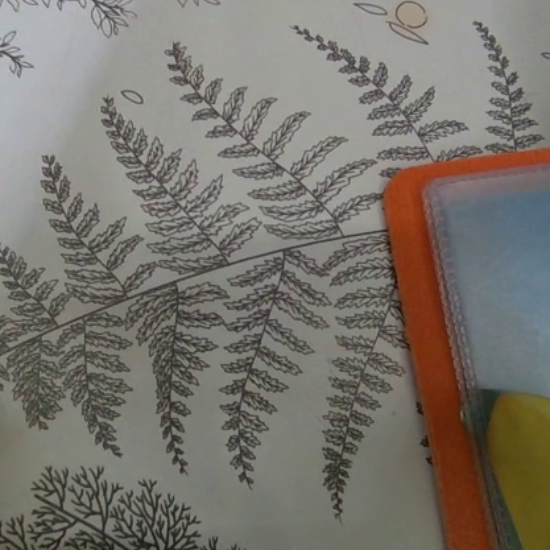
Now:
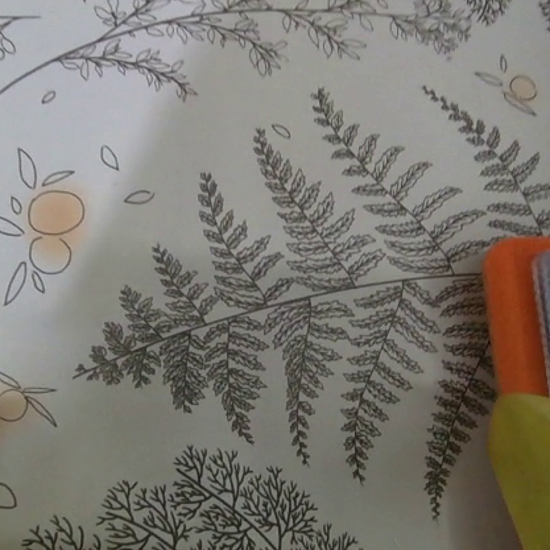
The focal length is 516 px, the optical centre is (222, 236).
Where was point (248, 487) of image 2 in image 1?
[119, 506]
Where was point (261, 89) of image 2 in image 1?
[107, 51]
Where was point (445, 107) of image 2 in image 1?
[321, 47]
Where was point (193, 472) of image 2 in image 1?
[54, 497]
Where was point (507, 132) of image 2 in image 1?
[395, 67]
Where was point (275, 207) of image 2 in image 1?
[130, 184]
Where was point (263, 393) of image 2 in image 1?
[128, 397]
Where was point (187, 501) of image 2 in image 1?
[50, 530]
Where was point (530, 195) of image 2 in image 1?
[427, 135]
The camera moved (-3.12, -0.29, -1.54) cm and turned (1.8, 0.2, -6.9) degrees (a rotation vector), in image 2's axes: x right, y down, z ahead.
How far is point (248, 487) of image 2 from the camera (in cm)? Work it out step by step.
Same point in image 1: (119, 506)
Lens distortion: small
With the camera's turn undone = (119, 506) rotated by (-1.8, -0.2, 6.9) degrees = (82, 512)
Shift in x = 82 - 248 = -166 px
Pixels from centre = 82 - 222 = -140 px
Depth = (focal length * move right - pixels from centre * move ahead) / shift = (516 * (-3.12) - (-140) * (-1.54)) / (-166) = (-1609.92 - 215.6) / (-166) = -1825.52 / (-166) = 11.0 cm
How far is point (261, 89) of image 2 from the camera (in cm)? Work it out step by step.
Same point in image 1: (107, 51)
Lens distortion: small
With the camera's turn undone = (107, 51) rotated by (-1.8, -0.2, 6.9) degrees = (128, 57)
Shift in x = 128 - 261 = -133 px
Pixels from centre = 128 - 222 = -94 px
Depth = (focal length * move right - pixels from centre * move ahead) / shift = (516 * (-3.12) - (-94) * (-1.54)) / (-133) = (-1609.92 - 144.76) / (-133) = -1754.68 / (-133) = 13.2 cm
